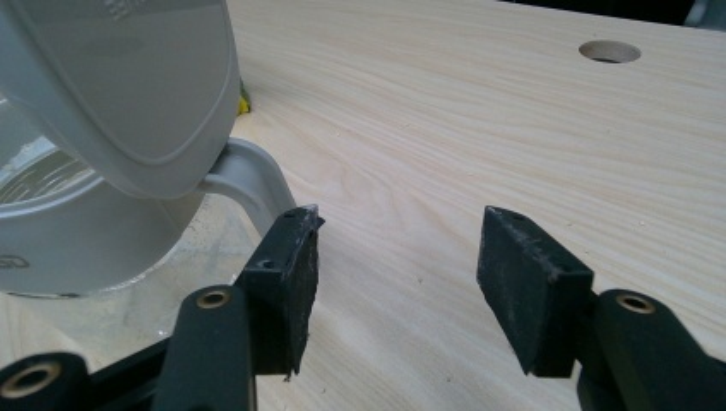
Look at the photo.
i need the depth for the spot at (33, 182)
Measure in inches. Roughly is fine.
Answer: 6 in
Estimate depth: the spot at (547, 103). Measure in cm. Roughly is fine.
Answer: 29 cm
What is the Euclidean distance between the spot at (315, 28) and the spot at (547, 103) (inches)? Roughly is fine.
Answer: 12 in
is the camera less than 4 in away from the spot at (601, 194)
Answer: No
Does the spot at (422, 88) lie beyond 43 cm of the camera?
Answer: No
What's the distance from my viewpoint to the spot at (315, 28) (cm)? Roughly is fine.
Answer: 45 cm
